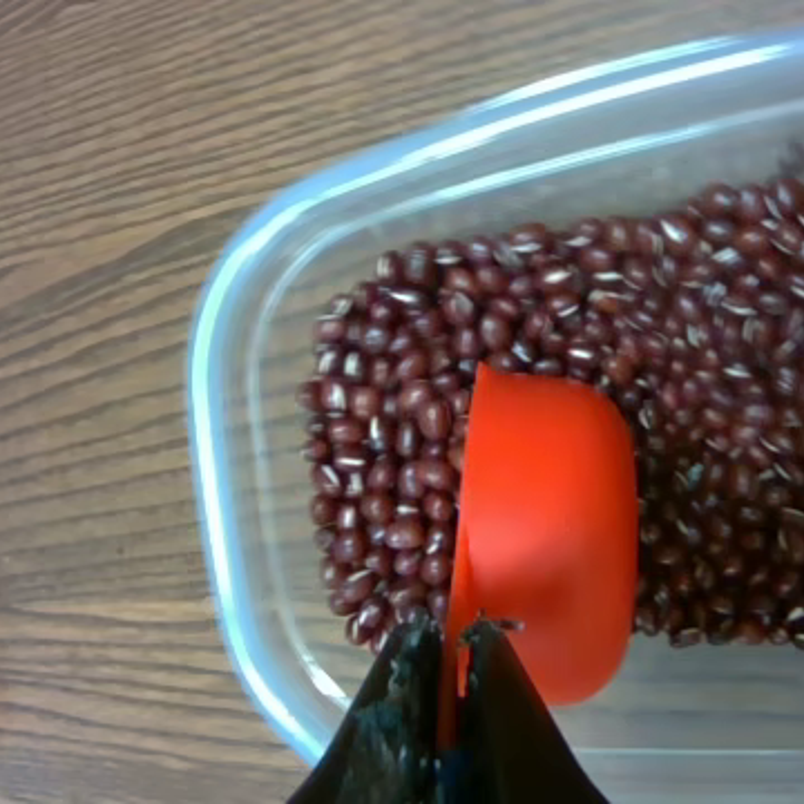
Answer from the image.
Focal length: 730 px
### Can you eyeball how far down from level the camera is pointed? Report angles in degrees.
65

